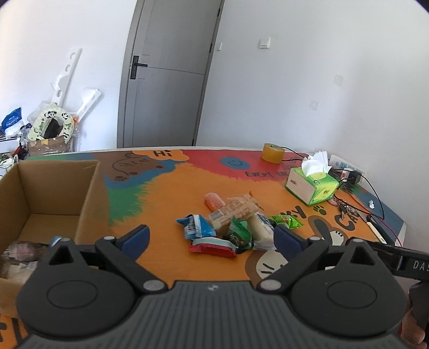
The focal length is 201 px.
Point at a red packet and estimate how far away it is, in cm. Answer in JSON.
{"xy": [212, 246], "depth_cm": 27.3}
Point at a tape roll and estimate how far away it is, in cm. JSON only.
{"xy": [273, 153], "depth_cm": 67.3}
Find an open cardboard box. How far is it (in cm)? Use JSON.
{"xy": [48, 198], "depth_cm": 23.5}
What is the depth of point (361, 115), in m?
0.684
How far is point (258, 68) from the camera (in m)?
1.255
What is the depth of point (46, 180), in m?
0.224
